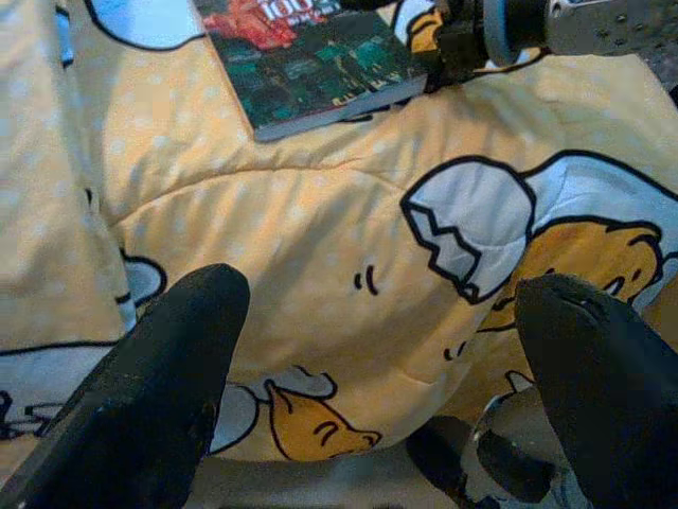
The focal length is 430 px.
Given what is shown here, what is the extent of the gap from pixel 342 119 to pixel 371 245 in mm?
99

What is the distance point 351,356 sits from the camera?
0.42 m

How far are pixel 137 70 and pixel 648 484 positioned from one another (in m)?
0.39

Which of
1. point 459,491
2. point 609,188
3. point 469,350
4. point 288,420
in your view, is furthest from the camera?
point 459,491

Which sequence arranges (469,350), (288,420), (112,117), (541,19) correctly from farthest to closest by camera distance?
(288,420), (469,350), (112,117), (541,19)

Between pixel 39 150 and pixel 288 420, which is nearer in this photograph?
pixel 39 150

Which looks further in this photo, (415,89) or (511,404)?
(511,404)

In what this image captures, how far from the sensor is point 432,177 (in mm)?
333

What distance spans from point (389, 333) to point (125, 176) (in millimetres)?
245

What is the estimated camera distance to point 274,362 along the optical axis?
400mm

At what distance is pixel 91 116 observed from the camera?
1.007ft

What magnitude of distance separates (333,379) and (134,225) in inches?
10.76

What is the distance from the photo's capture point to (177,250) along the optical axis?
12.68 inches

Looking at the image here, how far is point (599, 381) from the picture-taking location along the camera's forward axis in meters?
0.07

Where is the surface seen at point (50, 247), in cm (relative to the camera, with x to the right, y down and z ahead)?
(-19.0, -0.5, 28.3)

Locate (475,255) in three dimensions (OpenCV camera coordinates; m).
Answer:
(0.107, 0.000, 0.347)

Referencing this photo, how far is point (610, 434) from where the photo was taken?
6.8 centimetres

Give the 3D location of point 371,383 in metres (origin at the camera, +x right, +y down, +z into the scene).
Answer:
(0.032, 0.137, 0.462)

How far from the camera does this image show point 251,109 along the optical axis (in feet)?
1.06

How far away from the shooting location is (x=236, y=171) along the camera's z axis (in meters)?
0.32

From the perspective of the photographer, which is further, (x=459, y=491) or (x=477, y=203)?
(x=459, y=491)

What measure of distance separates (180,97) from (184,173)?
0.07 m

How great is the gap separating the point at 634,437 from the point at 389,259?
277 mm
